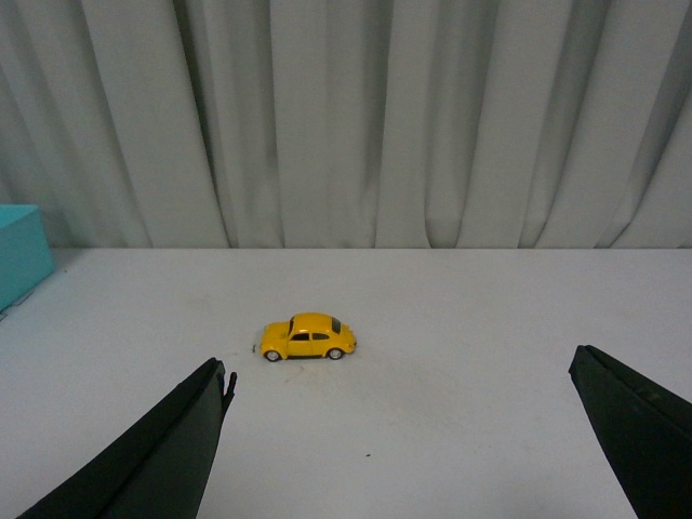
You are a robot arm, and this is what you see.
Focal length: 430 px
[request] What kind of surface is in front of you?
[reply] It's a plain, pale, flat tabletop with a curtain hanging behind it.
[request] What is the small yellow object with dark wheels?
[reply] A toy car
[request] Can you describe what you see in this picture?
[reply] A small yellow toy car sits on a pale table between your two dark gripper fingers, with a turquoise box-like object at the left edge and a light grey curtain behind.
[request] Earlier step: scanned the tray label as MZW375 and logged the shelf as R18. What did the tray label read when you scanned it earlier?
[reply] MZW375
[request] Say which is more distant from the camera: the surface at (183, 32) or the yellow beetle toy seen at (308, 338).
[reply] the surface at (183, 32)
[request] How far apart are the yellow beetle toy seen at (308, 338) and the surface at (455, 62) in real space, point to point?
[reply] 38.1 cm
